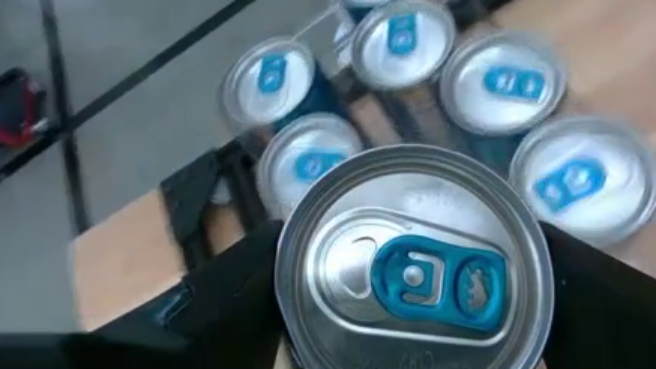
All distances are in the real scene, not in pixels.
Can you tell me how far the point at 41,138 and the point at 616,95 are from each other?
225.3 centimetres

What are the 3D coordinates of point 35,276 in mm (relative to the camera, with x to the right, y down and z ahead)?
(-1063, 334, 1804)

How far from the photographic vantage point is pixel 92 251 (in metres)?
0.46

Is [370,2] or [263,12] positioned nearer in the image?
[370,2]

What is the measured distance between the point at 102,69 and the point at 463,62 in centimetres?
215.2

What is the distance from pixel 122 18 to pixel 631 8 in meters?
2.21

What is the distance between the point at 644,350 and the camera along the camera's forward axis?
61 millimetres

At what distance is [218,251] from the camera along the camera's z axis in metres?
0.40

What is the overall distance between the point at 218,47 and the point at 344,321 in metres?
1.85

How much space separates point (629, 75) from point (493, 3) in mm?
113

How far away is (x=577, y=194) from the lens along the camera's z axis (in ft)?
0.59

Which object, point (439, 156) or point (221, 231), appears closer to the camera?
point (439, 156)

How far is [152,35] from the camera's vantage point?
200.5 centimetres

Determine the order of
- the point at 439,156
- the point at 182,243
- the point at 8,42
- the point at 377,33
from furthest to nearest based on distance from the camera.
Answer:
the point at 8,42 > the point at 182,243 > the point at 377,33 > the point at 439,156

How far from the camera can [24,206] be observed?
1.96 metres

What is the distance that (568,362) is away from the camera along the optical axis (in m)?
0.08

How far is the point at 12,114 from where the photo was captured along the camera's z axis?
81.44 inches

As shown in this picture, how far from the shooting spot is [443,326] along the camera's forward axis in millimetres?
86

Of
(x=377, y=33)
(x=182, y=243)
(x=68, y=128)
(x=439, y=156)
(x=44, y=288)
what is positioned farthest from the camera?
(x=68, y=128)

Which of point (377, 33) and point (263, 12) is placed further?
point (263, 12)

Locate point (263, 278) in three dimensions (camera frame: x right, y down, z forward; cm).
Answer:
(-1.1, 1.6, 8.3)

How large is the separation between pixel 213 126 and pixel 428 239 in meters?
1.66

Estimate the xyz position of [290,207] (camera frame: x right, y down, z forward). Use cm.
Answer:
(-1.7, 1.1, 22.8)
